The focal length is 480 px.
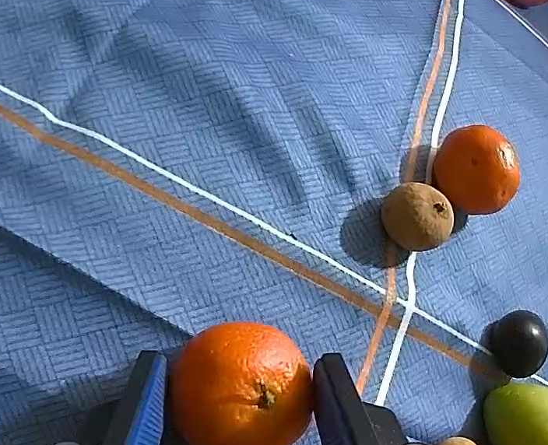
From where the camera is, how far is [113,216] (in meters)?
0.138

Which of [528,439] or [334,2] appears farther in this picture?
[334,2]

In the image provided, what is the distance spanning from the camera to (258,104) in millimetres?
167

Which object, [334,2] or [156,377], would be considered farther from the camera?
[334,2]

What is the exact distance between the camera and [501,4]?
0.266 metres

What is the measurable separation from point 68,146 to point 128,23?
5.4 centimetres

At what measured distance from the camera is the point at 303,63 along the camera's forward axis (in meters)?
0.183

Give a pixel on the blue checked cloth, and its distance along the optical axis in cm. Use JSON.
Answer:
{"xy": [40, 96], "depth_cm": 13.9}

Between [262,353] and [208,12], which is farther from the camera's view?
[208,12]

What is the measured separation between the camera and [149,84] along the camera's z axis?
155 millimetres

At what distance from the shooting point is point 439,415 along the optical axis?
0.162 m

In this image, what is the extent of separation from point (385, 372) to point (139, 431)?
0.100 m

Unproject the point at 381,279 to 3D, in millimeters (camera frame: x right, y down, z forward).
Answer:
(39, 20, 168)

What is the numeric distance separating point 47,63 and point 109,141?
0.123 feet

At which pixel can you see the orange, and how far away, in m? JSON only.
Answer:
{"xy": [240, 393], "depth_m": 0.108}

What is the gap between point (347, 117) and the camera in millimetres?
182

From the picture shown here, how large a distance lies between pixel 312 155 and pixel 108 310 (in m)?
0.088

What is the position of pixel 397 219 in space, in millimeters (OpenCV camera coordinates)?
(44, -1, 165)

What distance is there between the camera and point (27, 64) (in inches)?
5.50
